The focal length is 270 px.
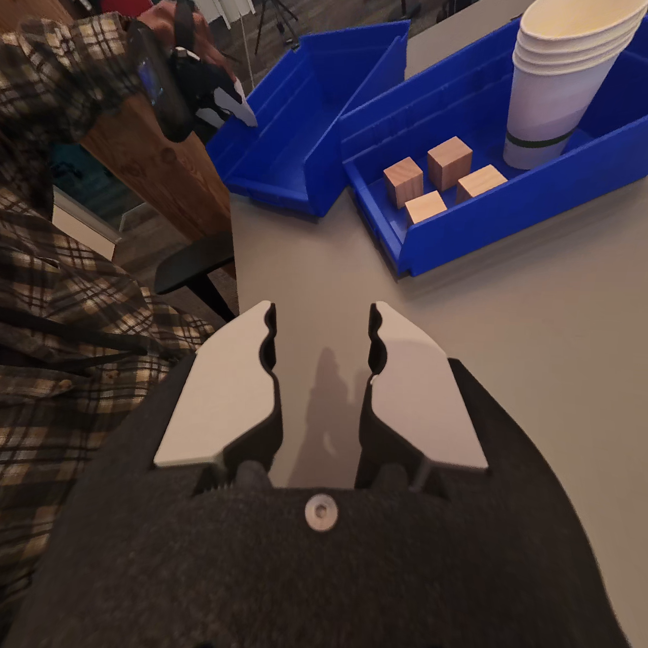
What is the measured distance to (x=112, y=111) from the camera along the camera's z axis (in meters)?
0.563

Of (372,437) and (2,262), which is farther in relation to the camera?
(2,262)

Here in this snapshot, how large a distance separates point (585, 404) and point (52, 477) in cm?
48.1

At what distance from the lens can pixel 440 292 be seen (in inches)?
12.50

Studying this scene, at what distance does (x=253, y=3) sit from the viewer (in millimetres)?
3447

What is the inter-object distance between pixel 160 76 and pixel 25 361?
35.9 cm

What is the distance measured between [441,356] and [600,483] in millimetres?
240

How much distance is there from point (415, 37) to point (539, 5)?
0.401 metres

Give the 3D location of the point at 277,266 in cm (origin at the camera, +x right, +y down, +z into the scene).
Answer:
(-7.2, -9.0, 42.1)

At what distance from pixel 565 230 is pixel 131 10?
80.5 centimetres

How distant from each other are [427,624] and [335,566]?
1.4cm

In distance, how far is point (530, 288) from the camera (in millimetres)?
287

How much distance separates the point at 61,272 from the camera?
12.48 inches

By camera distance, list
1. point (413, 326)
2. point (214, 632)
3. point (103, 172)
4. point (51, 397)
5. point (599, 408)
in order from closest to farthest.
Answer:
point (214, 632), point (413, 326), point (599, 408), point (51, 397), point (103, 172)

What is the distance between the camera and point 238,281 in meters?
0.435

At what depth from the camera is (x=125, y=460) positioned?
0.060m

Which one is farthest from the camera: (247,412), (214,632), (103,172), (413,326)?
(103,172)

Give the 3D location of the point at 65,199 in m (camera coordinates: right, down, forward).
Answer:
(-1.680, -0.806, 1.766)

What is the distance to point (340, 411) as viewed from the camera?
300 mm

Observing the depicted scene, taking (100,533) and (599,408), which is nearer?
(100,533)

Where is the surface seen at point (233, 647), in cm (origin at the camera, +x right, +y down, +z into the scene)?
(-1.2, 4.3, 3.6)

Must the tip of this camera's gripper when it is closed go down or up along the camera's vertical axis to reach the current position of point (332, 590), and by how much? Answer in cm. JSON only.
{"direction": "down", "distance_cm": 4.9}

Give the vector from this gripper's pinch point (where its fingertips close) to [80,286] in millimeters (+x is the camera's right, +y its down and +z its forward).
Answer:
(-298, -37, 188)

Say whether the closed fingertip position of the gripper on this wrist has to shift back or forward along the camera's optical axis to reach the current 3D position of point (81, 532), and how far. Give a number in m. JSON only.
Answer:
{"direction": "back", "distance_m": 0.095}

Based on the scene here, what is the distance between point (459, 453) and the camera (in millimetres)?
64

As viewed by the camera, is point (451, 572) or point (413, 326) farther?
point (413, 326)

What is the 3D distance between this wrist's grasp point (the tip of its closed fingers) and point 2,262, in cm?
34.5
